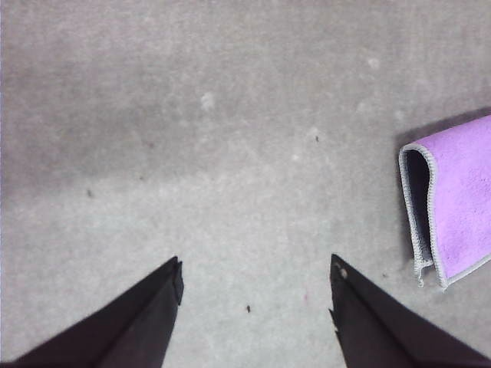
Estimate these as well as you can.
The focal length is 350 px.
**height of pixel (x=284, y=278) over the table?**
It's 0.0 cm up.

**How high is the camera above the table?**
The camera is at 21.8 cm.

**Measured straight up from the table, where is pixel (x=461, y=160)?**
Its height is 1.9 cm.

